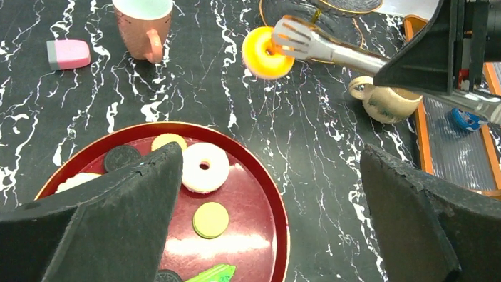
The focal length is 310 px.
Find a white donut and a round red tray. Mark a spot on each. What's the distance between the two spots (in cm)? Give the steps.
White donut: pixel (202, 180), depth ≈ 40.3 cm
Round red tray: pixel (252, 245), depth ≈ 40.3 cm
Offset in the image plane ≈ 10.9 cm
Depth offset = 40.3 − 40.3 = 0.0 cm
Total distance = √(offset in the image plane² + depth offset²) = √(10.9² + 0.0²) = 10.9 cm
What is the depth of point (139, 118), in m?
0.454
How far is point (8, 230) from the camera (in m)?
0.052
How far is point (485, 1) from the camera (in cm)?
23.8
